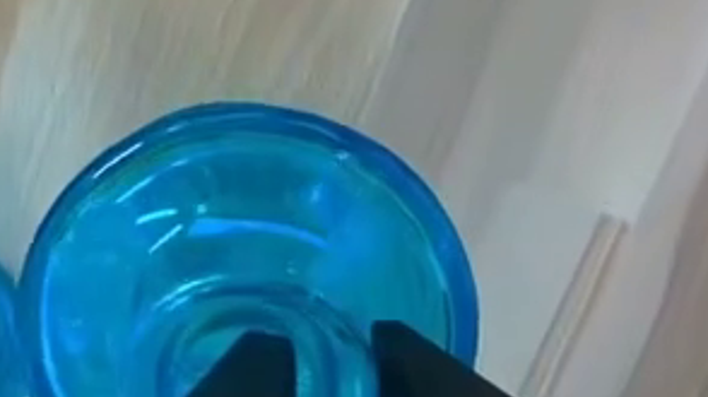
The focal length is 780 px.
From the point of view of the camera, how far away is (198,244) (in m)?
0.114

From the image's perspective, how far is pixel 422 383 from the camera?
0.084 metres

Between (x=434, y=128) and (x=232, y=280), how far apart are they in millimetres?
135

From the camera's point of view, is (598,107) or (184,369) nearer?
(184,369)

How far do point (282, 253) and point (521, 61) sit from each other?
145 mm

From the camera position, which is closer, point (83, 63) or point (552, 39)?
point (83, 63)

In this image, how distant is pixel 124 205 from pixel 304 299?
0.099 ft

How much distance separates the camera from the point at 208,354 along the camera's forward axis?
0.111 meters

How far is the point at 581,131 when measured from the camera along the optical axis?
245 millimetres

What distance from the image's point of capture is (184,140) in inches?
4.53

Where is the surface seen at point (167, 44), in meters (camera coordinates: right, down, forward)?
(-0.044, -0.036, 0.181)

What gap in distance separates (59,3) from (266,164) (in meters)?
0.090

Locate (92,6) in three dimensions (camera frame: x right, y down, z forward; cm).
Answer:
(-6.1, -4.5, 17.6)

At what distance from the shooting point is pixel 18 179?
182 millimetres

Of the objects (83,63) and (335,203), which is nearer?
(335,203)

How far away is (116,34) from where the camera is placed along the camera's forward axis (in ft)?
0.585

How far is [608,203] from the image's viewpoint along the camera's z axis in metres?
0.250
